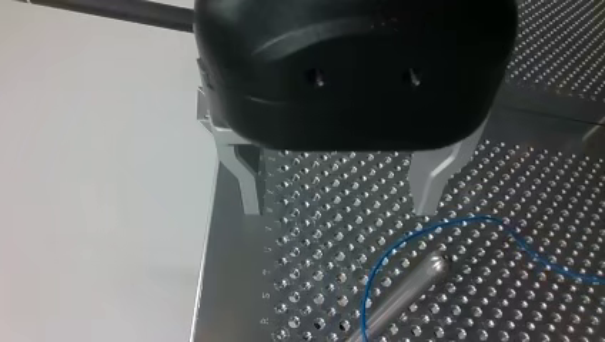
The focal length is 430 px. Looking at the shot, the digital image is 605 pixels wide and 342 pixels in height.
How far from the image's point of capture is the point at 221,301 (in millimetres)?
329

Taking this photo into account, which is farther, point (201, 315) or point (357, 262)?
point (357, 262)

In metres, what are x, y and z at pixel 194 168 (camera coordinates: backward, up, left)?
(-0.442, 0.016, 0.115)

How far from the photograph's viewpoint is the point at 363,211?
1.349ft

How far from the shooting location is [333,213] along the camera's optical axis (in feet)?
1.311

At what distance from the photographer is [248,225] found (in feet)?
1.222

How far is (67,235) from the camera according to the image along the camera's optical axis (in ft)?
1.206

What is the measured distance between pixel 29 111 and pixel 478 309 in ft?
1.532

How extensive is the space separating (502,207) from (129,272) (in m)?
0.368

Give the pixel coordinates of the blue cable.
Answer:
(397, 245)

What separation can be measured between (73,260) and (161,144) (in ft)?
0.478

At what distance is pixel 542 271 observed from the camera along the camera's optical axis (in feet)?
1.370

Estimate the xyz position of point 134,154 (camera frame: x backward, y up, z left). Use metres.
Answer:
(-0.435, 0.030, 0.173)

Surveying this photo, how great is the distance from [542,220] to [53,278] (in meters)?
0.464

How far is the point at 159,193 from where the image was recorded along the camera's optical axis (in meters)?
0.414

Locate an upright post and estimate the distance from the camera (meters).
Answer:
(404, 295), 0.231 meters

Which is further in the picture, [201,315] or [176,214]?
[176,214]

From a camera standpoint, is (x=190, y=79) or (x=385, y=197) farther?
(x=190, y=79)

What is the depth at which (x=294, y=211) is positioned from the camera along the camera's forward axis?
39.3 centimetres
